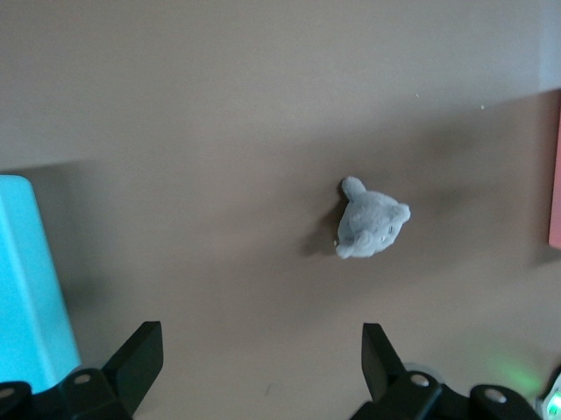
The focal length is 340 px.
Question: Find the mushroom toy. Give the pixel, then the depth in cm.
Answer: I can't tell, because I don't see any mushroom toy.

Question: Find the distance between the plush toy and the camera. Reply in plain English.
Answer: The plush toy appears at a camera distance of 42.2 centimeters.

